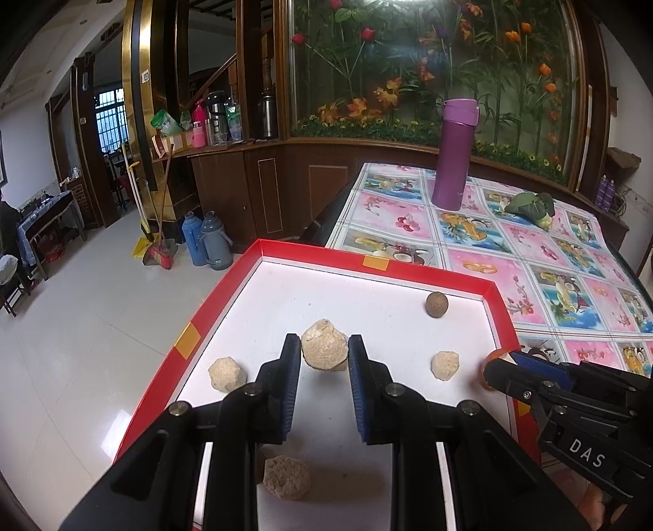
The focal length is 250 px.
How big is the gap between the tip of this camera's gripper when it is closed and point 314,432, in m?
0.065

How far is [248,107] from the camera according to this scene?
3.905 ft

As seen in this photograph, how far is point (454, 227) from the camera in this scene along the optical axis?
37.8cm

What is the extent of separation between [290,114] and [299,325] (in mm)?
1397

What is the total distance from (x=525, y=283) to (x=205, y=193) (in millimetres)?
1675

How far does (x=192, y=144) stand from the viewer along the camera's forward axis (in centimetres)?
138.2

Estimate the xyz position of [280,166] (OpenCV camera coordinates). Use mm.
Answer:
(-256, -645, 1369)

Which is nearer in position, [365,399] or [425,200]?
[365,399]

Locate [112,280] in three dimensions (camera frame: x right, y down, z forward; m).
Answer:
(-1.708, 0.037, 1.493)

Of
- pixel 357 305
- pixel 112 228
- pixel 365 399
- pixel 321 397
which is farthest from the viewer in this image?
pixel 112 228

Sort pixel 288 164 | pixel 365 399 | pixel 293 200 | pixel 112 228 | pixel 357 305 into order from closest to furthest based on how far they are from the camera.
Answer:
1. pixel 365 399
2. pixel 357 305
3. pixel 288 164
4. pixel 293 200
5. pixel 112 228

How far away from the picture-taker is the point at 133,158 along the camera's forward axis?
1467 millimetres

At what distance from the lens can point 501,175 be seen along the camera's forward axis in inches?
40.29

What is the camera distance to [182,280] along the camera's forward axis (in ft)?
4.874

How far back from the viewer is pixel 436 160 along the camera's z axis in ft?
3.650

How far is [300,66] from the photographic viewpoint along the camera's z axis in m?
1.047

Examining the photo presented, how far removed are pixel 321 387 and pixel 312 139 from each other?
135.5cm

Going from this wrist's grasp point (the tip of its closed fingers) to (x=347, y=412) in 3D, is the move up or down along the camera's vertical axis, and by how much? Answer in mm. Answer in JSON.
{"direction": "down", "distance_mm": 55}

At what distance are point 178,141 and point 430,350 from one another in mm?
1872

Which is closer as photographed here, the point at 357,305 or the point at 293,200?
the point at 357,305

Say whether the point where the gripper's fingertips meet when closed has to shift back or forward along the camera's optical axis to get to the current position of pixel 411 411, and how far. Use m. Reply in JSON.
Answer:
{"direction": "back", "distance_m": 0.064}

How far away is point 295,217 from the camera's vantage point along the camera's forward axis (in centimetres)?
159.5

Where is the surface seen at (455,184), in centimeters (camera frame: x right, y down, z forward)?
(24.7, -17.2, 40.4)

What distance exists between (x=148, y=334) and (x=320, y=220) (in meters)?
1.280

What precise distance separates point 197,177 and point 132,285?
36.19 inches

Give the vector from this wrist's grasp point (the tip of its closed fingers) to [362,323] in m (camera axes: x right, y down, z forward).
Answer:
(0.033, 0.006, 0.080)

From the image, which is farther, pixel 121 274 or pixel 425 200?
pixel 121 274
